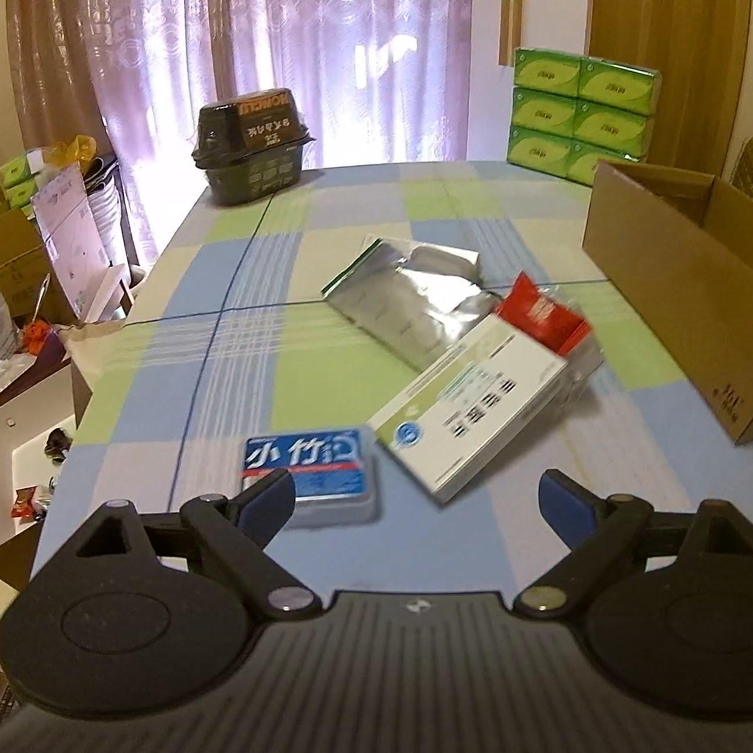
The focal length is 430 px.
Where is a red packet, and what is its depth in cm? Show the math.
Position in the image: (543, 313)
Opposite edges: (508, 293), (578, 344)
Size in pixels = √((578 − 508)² + (344 − 293)²) = 87 px
True size ≈ 6.4 cm
Distance = focal length × true size ÷ size in pixels = 430 × 6.4 ÷ 87 = 31.6 cm
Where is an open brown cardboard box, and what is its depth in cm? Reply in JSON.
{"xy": [717, 302], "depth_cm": 29.5}
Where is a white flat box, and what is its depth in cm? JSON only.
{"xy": [474, 399], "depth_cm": 27.5}
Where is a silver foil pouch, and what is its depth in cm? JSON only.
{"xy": [410, 295], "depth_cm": 35.2}
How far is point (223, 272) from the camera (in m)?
0.475
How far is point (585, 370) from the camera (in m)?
0.297
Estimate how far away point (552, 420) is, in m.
0.318
